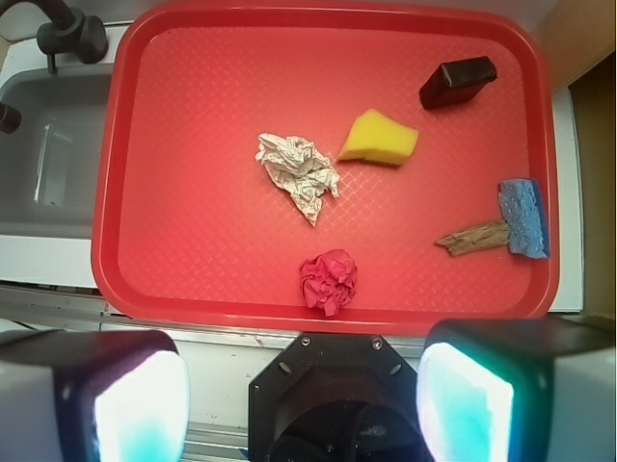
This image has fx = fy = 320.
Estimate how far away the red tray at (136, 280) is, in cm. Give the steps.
Actual size ≈ 40.5 cm
Edges: (102, 154), (554, 178)
Size in pixels = √((554 - 102)² + (178 - 154)²) = 453 px
Depth = focal length · actual size / size in pixels = 320 · 40.5 / 453 = 28.6 cm
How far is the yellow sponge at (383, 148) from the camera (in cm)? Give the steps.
Actual size ≈ 5.4 cm
Edges: (349, 132), (407, 159)
Size in pixels = √((407 - 349)² + (159 - 132)²) = 64 px
Depth = focal length · actual size / size in pixels = 320 · 5.4 / 64 = 27.0 cm
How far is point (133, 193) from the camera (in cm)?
29.0
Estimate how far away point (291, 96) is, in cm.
29.3
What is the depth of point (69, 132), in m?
0.319
